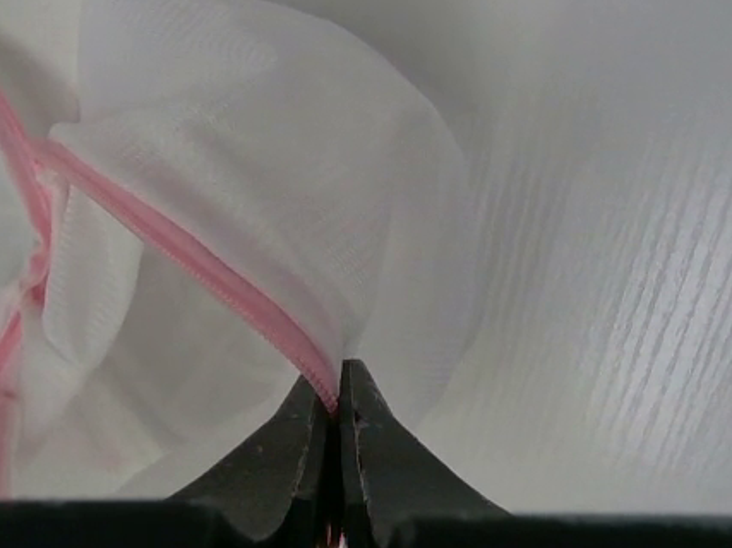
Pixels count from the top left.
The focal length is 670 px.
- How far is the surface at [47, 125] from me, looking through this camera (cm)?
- I'd estimate 25.7 cm.
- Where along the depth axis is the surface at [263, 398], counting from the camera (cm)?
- That's 25.6 cm.
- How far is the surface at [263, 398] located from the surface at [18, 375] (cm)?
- I'd say 8.9 cm.
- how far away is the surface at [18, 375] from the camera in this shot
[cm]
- 23.9 cm from the camera.
